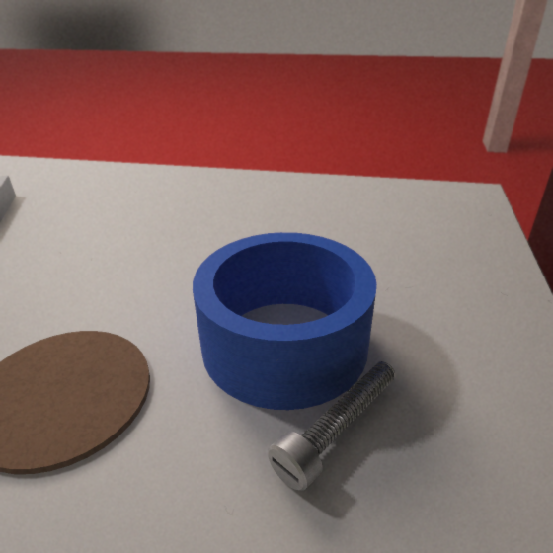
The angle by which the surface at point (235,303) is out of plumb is 0°.
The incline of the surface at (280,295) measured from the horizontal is 90°.
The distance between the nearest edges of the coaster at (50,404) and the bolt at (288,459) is 74 millimeters.
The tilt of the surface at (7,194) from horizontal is 90°.
